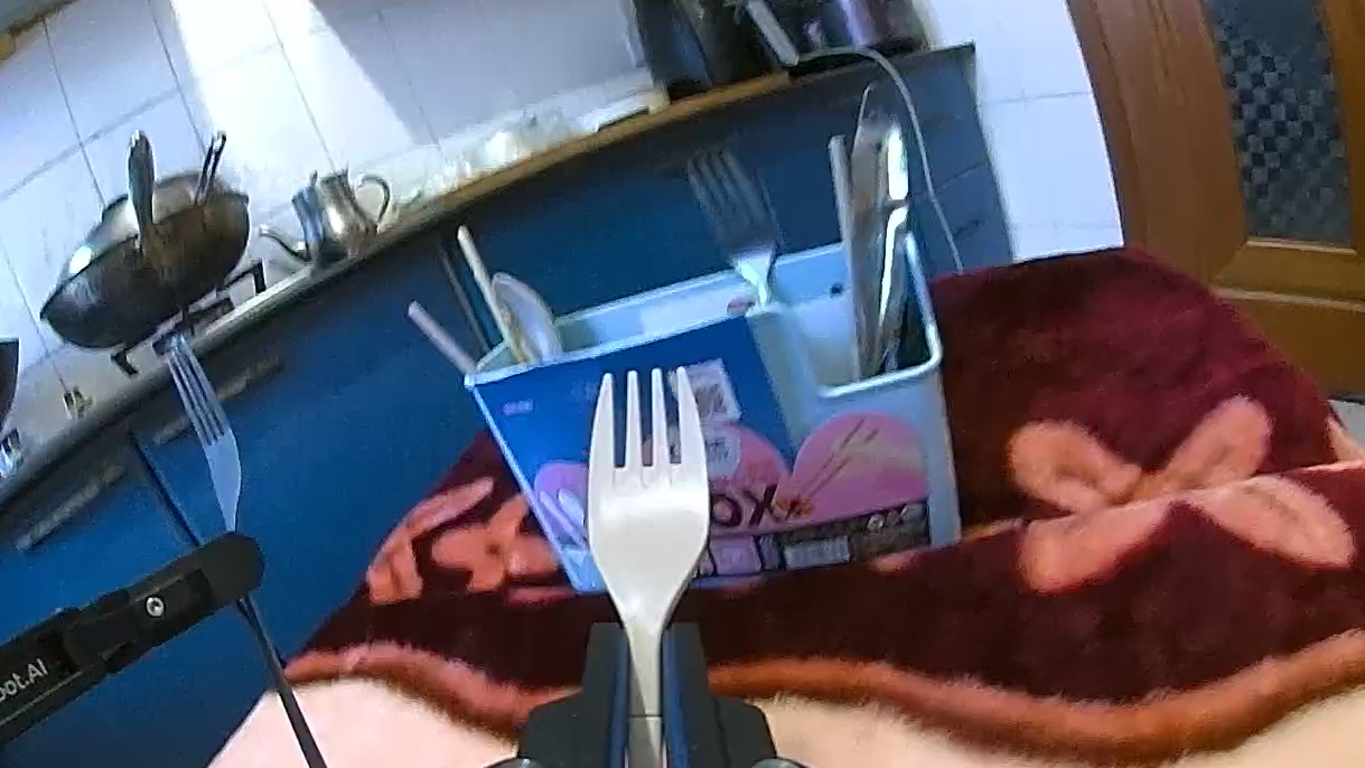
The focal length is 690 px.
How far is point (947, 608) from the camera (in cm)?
22.3
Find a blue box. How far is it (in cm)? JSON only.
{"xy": [825, 474], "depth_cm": 25.0}
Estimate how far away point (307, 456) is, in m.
0.64
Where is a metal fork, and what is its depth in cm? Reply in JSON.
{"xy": [738, 211], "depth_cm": 27.0}
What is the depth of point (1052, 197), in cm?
123.5
